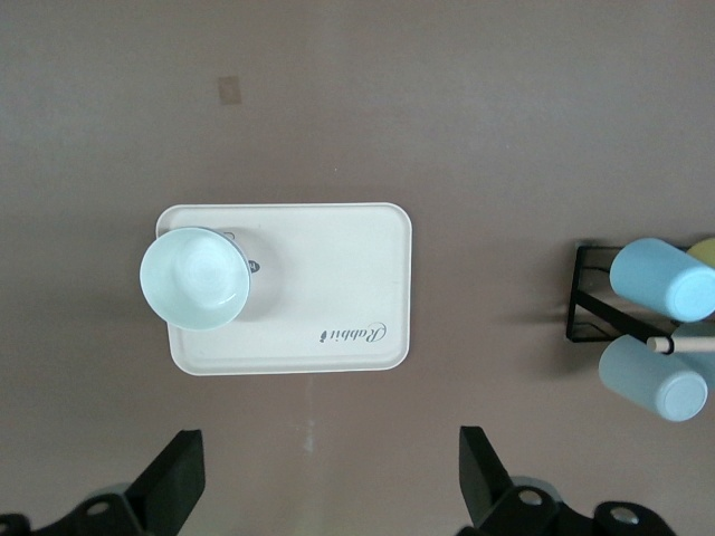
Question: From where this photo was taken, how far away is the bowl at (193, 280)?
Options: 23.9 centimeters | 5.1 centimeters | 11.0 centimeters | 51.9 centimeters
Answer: 51.9 centimeters

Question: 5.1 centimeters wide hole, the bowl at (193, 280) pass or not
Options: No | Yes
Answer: No

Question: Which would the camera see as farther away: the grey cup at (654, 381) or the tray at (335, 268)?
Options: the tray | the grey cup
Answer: the tray

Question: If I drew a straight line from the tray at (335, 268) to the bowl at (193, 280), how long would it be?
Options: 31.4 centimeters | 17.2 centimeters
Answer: 17.2 centimeters

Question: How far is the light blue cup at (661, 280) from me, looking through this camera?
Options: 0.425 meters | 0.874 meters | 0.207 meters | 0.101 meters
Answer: 0.425 meters

